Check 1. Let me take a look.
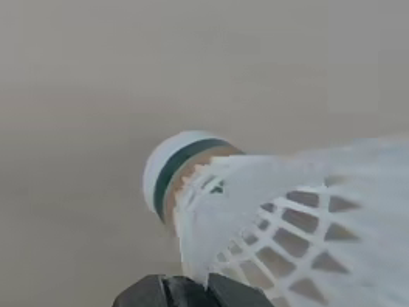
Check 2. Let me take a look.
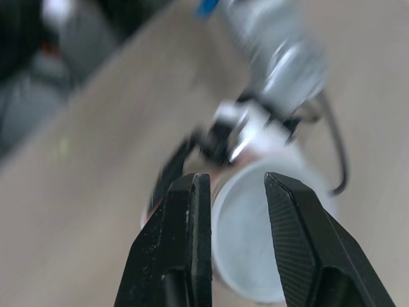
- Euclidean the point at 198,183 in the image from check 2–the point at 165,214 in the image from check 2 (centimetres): 1.8
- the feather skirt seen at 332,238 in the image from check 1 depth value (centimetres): 14.6
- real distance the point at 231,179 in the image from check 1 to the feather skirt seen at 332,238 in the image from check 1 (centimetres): 2.7
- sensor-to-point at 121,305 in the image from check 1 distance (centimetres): 7.5
